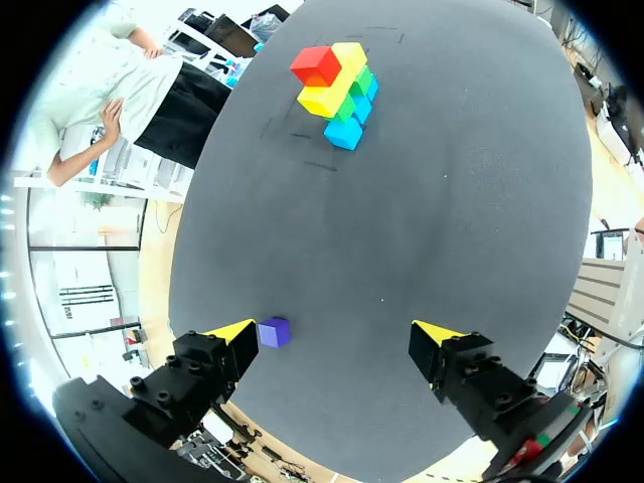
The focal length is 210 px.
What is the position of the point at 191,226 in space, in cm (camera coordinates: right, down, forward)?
(-28.9, -3.9, 36.7)

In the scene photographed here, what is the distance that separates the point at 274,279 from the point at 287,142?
7.66 inches

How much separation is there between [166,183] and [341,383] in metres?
1.687

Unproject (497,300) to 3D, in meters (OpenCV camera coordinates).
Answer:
(0.177, 0.058, 0.171)

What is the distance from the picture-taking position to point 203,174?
357mm

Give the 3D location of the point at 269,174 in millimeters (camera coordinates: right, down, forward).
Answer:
(-91, -103, 285)

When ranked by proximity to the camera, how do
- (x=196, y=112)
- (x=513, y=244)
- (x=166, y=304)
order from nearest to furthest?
1. (x=513, y=244)
2. (x=196, y=112)
3. (x=166, y=304)

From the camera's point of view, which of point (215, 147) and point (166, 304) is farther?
point (166, 304)

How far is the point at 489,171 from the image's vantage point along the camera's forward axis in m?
0.174

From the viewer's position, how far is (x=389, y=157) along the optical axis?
21.9cm

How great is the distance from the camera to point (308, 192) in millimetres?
259

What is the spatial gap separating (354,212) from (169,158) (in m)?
0.658

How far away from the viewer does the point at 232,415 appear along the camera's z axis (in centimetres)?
143.4

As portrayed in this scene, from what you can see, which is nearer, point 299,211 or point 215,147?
point 299,211

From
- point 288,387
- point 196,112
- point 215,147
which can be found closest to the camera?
point 288,387

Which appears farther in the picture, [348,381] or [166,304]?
[166,304]

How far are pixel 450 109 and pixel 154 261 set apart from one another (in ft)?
9.892

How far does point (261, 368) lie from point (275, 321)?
0.370 feet

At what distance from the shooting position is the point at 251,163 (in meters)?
0.301

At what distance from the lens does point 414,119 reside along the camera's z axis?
0.677ft

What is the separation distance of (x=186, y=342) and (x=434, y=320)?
21.9 centimetres

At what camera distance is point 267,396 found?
289mm

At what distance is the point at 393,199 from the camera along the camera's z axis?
0.716 ft
